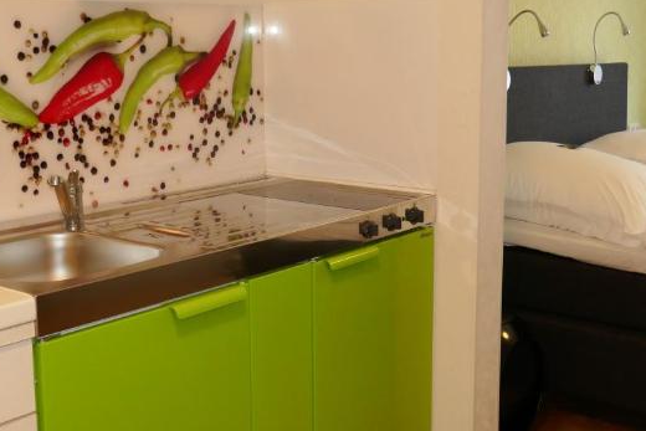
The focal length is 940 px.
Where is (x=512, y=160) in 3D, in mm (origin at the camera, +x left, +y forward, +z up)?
(-681, 3366, 198)

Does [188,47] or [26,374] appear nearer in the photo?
[26,374]

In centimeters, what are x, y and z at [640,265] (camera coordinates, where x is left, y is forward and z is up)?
(-103, 304, -16)

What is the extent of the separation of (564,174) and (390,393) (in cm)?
117

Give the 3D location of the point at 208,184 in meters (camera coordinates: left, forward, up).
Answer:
(0.33, 2.72, 0.09)

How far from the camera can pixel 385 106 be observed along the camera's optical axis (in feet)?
8.56

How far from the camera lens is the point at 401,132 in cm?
259

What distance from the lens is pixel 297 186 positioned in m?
2.74

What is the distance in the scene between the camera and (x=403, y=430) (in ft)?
8.38

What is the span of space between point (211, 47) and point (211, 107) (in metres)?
0.17

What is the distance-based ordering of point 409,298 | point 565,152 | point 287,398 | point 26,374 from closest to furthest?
1. point 26,374
2. point 287,398
3. point 409,298
4. point 565,152

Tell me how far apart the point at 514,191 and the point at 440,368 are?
93 cm

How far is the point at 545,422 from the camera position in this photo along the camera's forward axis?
130 inches

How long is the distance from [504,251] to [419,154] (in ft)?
3.00

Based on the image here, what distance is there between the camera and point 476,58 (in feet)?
7.86

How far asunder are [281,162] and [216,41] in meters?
0.43

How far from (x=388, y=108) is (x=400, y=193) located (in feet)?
0.80

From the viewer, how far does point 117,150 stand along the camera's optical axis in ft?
7.97

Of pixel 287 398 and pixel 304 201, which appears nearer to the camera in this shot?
pixel 287 398

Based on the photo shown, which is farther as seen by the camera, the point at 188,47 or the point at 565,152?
the point at 565,152

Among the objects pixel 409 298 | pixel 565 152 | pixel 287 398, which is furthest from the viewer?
pixel 565 152

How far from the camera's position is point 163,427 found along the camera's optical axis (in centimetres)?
182

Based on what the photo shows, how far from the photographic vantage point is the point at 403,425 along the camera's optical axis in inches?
101
